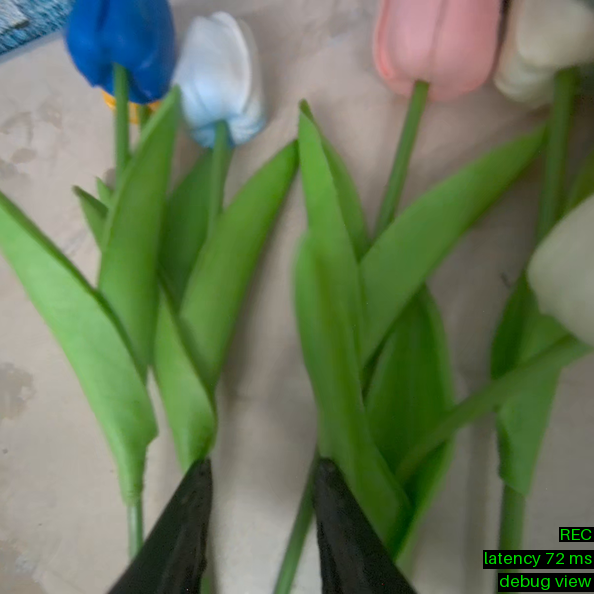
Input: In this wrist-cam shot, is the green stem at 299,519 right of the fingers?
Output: yes
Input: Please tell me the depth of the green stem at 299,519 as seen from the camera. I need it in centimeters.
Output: 11.0
